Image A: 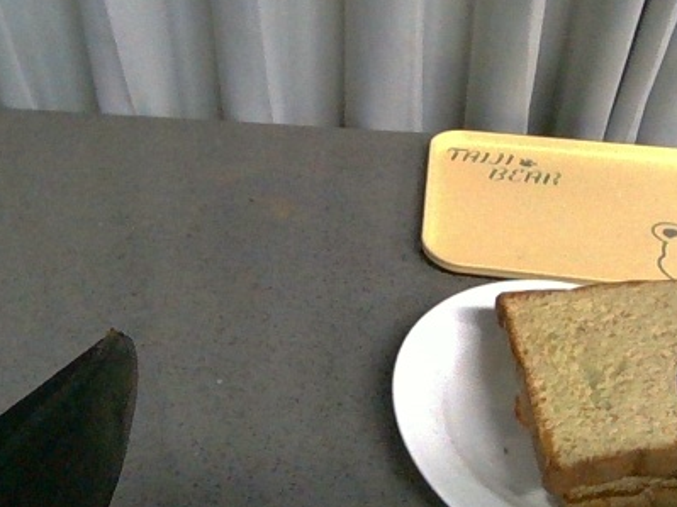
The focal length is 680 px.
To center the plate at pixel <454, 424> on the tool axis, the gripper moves 5.3 centimeters right and 21.8 centimeters down.
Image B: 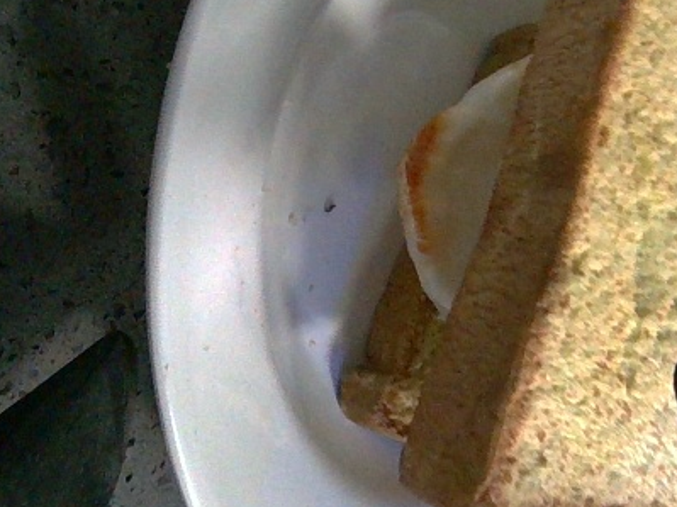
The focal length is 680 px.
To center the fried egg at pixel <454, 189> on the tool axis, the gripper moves 1.5 centimeters right and 0.3 centimeters up.
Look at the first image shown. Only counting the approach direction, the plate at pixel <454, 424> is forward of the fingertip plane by 18.8 centimeters.
